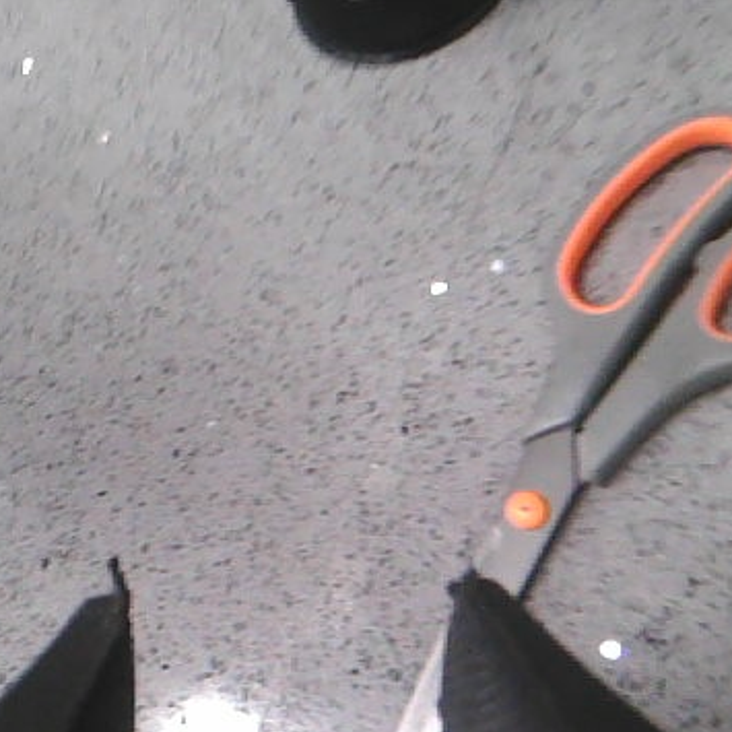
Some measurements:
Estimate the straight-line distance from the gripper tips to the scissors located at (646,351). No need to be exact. 17 centimeters
